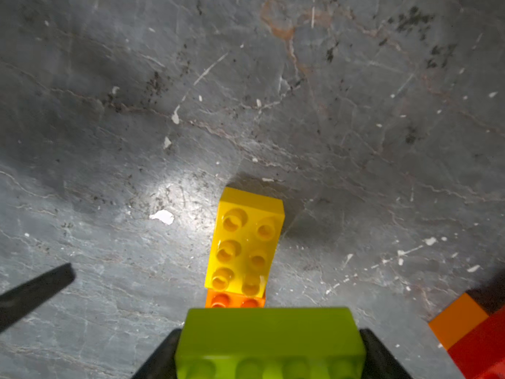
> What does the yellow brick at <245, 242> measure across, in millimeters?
31 millimeters.
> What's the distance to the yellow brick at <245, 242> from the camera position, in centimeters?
12.1 centimeters.
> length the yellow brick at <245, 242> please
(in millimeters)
50 millimeters.
